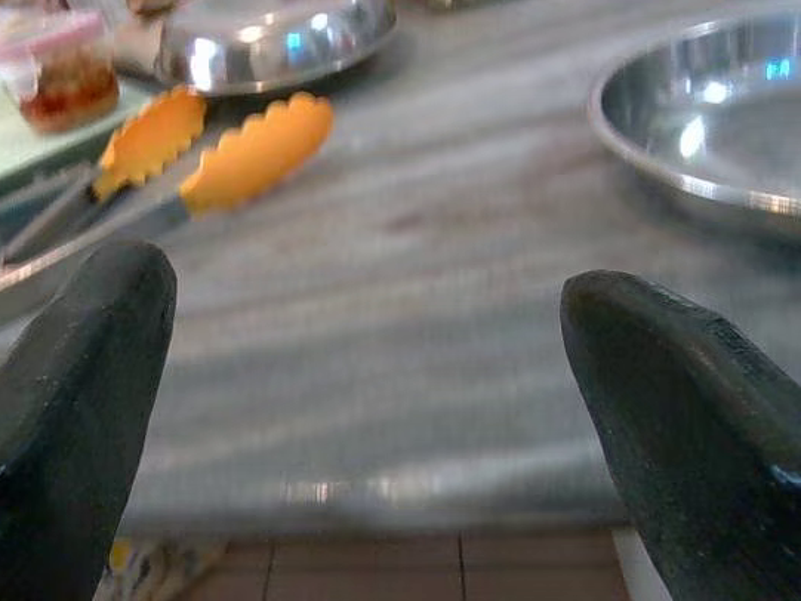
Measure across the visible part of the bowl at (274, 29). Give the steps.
Real span ≈ 15.4 cm
Edge pixels: (162, 49), (393, 10)
Span in the image = √((393 − 162)² + (49 − 10)²) = 234 px
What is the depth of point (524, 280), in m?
0.193
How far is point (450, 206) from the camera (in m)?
0.235
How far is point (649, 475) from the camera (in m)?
0.077
